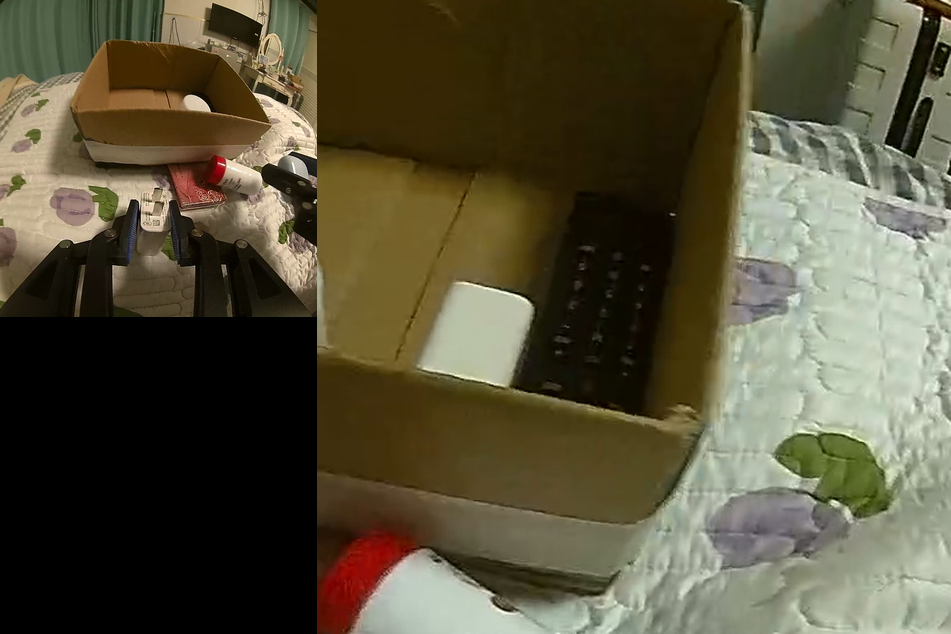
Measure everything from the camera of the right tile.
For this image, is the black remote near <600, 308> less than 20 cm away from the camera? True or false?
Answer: false
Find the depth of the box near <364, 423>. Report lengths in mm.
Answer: ~148 mm
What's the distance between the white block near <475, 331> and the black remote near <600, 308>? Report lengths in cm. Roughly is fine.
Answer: ~6 cm
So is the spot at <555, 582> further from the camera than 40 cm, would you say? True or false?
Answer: false
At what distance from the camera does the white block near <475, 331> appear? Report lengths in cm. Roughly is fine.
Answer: ~22 cm
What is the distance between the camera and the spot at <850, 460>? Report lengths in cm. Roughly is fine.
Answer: ~25 cm
